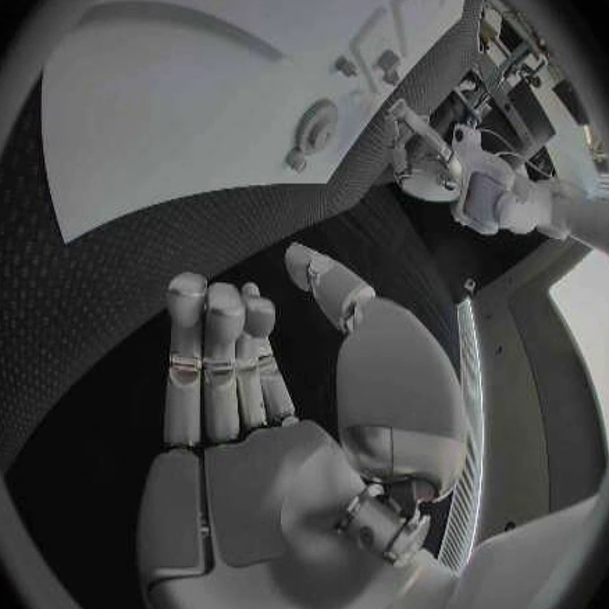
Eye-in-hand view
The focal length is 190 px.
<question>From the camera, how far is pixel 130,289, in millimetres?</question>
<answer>133 millimetres.</answer>
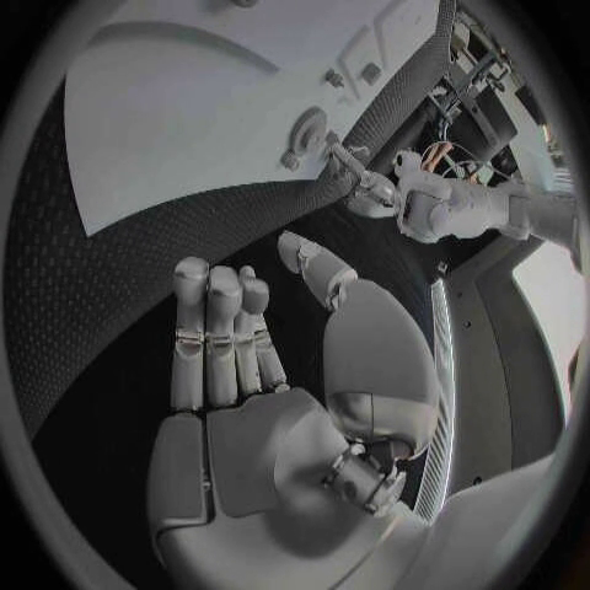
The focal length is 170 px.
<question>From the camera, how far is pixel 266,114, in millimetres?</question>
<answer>117 millimetres.</answer>
